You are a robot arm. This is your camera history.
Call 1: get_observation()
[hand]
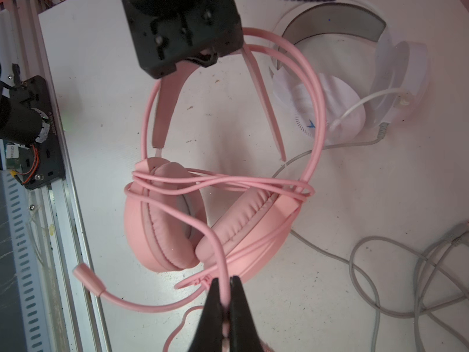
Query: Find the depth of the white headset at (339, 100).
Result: 219 millimeters
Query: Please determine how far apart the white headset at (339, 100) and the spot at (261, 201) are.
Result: 143 millimeters
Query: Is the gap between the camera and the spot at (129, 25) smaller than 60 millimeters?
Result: No
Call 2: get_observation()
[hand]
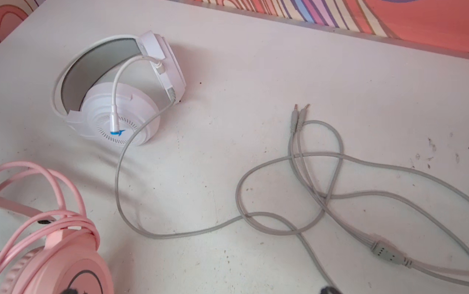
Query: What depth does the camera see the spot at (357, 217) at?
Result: 302 millimeters
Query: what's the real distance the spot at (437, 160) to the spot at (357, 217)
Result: 122 millimeters
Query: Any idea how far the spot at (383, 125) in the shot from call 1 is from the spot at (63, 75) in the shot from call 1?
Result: 548 millimeters
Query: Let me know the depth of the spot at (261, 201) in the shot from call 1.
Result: 167 millimeters
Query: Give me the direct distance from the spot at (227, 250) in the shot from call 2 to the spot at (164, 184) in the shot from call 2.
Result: 116 millimeters
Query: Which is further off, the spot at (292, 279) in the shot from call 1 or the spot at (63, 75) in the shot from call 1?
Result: The spot at (63, 75) in the shot from call 1
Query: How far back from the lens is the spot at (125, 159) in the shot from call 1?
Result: 335 millimeters
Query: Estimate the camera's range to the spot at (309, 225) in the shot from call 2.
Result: 294 millimeters
